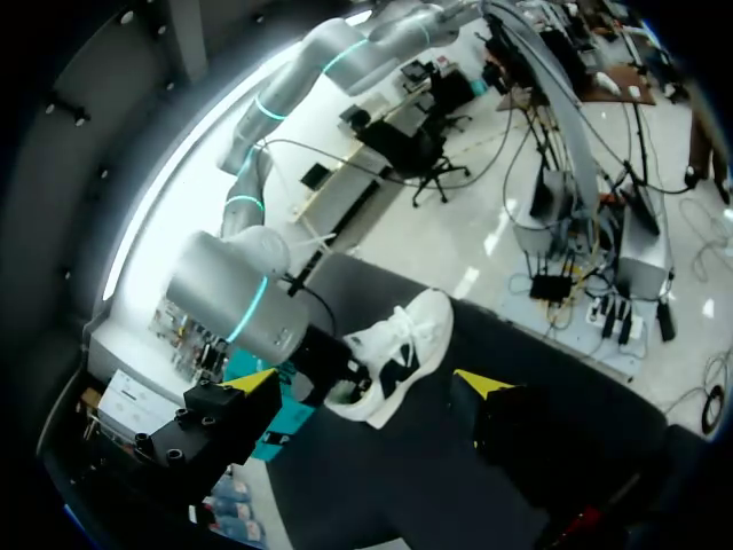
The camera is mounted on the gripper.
- Which is the more distant of the spot at pixel (x=346, y=279) and the spot at pixel (x=299, y=458)?
- The spot at pixel (x=346, y=279)
- What depth does the camera see the spot at pixel (x=321, y=109) at? (in metres)
- 2.76 metres
- Estimate how far the spot at pixel (x=299, y=458) lies from the spot at pixel (x=321, y=109) in the physical scene. (in metres)
- 3.71 metres
- What is the depth value of the spot at pixel (x=427, y=441)? (in metres)
- 0.32 metres
- How far is the spot at pixel (x=428, y=243) from me, looking through this camera? (in metres)
- 1.91 metres
- Please report the distance between the lens and the spot at pixel (x=202, y=144). (in metres)
- 2.24 metres
- Range to the spot at pixel (x=371, y=238)? (in metres)
- 2.67 metres
